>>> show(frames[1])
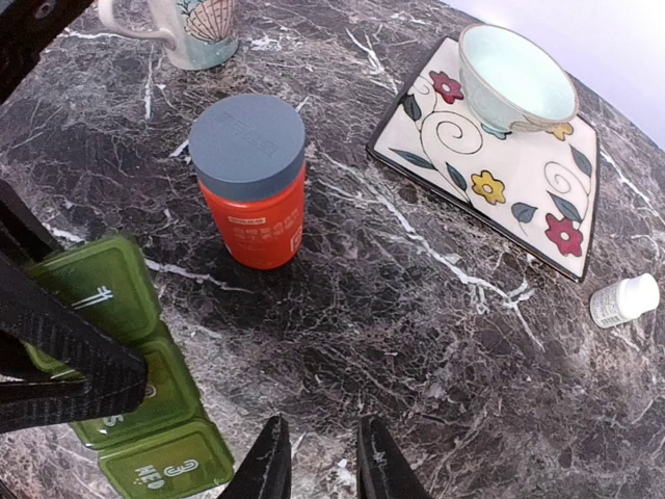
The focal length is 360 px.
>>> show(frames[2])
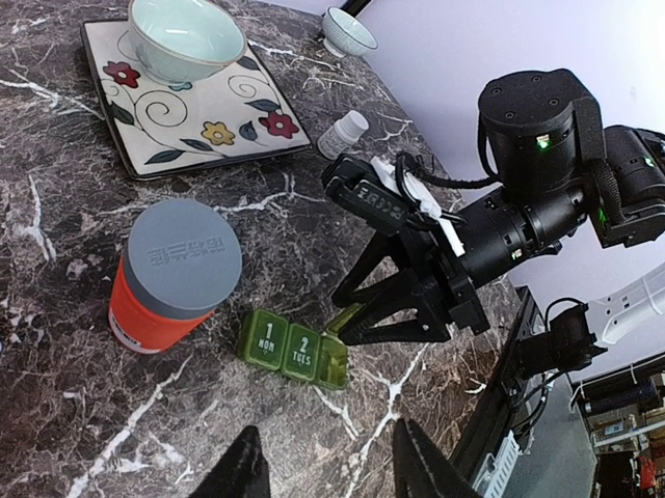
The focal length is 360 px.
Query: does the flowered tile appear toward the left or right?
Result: Left
